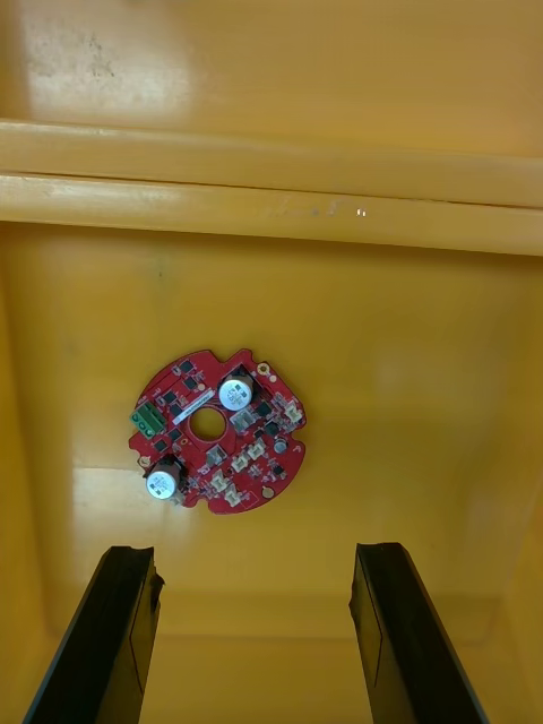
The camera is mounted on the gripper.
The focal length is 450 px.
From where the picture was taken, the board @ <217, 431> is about 9.5 in away.
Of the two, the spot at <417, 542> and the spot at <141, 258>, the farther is the spot at <417, 542>.
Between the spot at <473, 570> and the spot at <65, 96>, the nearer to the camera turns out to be the spot at <65, 96>.
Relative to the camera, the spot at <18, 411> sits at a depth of 9.4 in.
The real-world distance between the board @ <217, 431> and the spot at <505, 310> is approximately 6.4 in.
